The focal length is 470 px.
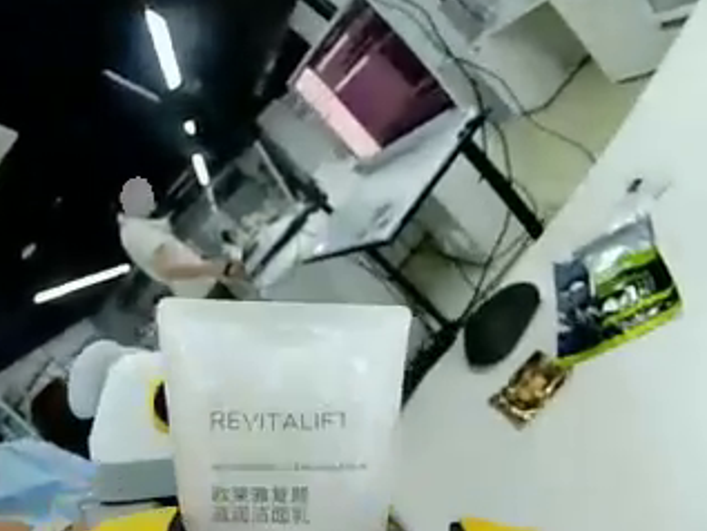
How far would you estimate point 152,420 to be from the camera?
0.551 feet

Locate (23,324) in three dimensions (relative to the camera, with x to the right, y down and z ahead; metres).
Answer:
(-3.238, 0.528, 3.816)

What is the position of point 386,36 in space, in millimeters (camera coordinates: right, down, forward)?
(53, -325, 615)

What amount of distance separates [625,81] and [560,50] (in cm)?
85.3

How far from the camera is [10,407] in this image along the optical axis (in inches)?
136.08

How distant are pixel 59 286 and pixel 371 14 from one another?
4.490m

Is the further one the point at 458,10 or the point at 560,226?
the point at 458,10

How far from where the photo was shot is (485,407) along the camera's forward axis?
38.4cm

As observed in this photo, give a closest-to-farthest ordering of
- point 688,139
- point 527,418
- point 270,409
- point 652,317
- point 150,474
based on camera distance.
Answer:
point 270,409, point 150,474, point 652,317, point 527,418, point 688,139

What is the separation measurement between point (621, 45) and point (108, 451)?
2926mm

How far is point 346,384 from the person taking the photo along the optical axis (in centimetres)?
9.9

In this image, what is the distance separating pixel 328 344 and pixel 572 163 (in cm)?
252.5

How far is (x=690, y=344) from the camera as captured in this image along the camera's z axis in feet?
0.841

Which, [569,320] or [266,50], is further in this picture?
[266,50]

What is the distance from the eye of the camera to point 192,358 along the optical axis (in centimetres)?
9.6

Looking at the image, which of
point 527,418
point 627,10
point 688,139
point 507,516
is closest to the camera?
point 507,516

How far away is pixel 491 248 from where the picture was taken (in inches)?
80.37

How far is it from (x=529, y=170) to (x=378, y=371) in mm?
2778

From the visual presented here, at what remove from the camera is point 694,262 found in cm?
30.1

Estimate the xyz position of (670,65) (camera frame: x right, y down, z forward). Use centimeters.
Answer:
(48.7, -31.2, 55.7)

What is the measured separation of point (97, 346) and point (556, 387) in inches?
12.32

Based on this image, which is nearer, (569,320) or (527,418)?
(527,418)

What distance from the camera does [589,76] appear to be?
2957 mm
